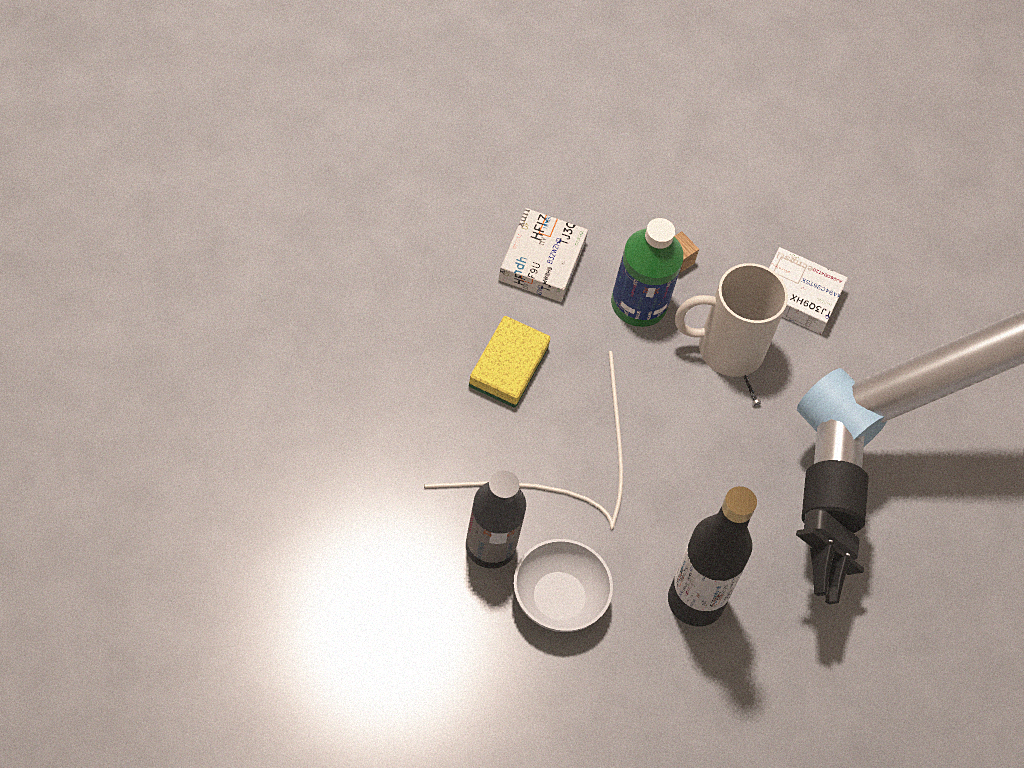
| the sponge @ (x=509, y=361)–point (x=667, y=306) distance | 0.19 metres |
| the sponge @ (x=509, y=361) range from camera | 2.18 metres |
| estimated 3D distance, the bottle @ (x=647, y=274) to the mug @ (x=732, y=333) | 0.11 metres |
